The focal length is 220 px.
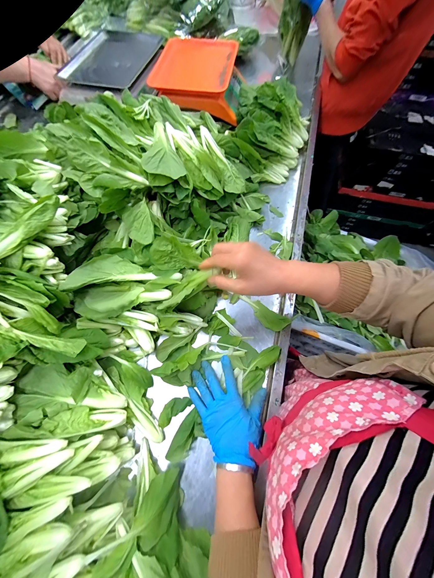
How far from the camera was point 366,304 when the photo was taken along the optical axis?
0.982 feet

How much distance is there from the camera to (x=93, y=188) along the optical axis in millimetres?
399

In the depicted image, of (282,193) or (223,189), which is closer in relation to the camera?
(223,189)

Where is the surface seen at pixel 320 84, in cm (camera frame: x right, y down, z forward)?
(33.8, -66.9, 72.1)

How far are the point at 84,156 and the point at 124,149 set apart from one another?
0.075 meters

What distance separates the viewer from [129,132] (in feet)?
1.508

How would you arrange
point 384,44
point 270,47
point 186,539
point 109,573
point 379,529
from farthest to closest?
1. point 270,47
2. point 384,44
3. point 186,539
4. point 109,573
5. point 379,529

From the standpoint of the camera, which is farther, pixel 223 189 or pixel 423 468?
pixel 223 189

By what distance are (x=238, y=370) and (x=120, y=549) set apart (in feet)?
0.928

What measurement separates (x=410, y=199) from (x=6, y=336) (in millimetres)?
1495

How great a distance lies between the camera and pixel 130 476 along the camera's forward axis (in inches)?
14.49

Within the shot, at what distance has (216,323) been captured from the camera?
17.94 inches

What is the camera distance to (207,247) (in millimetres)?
509

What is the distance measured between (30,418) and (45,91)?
0.957 m

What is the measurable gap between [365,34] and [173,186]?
627mm

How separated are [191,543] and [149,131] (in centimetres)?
74.7

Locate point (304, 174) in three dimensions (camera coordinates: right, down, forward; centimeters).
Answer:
(23.6, -31.0, 59.7)

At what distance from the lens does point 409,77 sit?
2.933 ft

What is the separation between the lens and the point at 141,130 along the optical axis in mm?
477

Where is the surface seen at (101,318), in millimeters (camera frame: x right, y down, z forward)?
(-215, 55, 409)

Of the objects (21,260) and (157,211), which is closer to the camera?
(21,260)

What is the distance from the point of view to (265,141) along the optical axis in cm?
56.2

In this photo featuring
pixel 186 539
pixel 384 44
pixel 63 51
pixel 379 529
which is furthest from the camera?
pixel 63 51
